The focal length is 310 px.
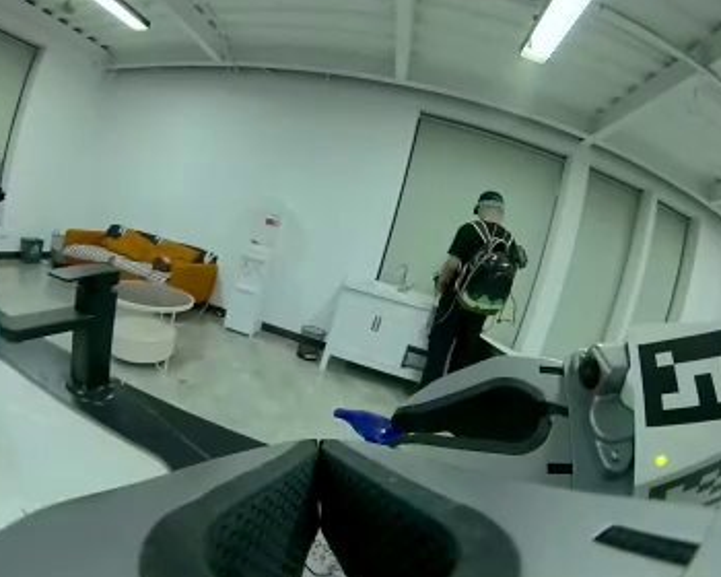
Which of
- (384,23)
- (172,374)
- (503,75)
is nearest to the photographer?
(172,374)

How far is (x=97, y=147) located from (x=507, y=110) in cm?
513.4

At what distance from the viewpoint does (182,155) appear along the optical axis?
3.191 m

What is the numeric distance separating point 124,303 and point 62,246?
2476 mm

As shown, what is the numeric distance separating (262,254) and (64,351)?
8.355 feet

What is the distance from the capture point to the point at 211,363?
2.159 metres

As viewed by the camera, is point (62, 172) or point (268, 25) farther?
point (62, 172)

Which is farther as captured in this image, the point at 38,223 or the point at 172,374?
the point at 38,223

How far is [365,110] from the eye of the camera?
3.079 metres

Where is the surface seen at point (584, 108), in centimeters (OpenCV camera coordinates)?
(234.8, -183.4, 267.7)

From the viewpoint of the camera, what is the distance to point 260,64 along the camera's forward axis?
2914 mm

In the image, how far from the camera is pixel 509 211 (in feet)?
10.559

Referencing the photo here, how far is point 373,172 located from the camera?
3.142m

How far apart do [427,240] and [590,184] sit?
204.1cm

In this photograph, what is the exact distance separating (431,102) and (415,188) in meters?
0.957

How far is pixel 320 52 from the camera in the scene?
9.477 feet

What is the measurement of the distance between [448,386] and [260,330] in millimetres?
3237

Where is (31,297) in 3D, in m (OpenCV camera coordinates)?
(-2.961, 0.074, 1.925)

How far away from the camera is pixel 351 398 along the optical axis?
7.859ft

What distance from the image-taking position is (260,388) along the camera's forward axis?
207.6 cm

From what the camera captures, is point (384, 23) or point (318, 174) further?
point (318, 174)

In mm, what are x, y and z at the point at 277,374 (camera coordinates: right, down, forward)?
(-660, 691, 2383)

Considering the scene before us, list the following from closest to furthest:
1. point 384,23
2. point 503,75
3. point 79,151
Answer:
point 384,23
point 503,75
point 79,151
